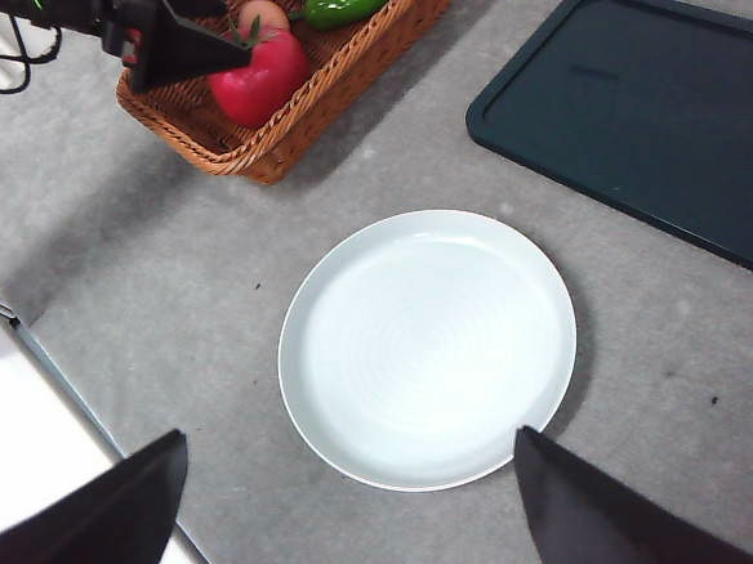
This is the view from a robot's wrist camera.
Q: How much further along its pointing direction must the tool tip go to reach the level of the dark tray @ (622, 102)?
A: 31.6 cm
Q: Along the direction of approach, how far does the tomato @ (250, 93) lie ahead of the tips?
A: 37.0 cm
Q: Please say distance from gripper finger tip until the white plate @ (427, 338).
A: 25.3 cm
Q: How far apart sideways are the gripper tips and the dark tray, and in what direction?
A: 18.4 cm right
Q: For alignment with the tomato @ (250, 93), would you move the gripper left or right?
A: Left
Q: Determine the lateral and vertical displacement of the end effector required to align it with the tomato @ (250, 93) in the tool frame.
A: 7.6 cm left, 6.4 cm up
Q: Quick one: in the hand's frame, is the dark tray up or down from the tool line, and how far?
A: 5.9 cm up
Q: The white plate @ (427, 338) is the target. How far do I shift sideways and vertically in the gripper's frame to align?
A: 4.9 cm right, 8.1 cm down
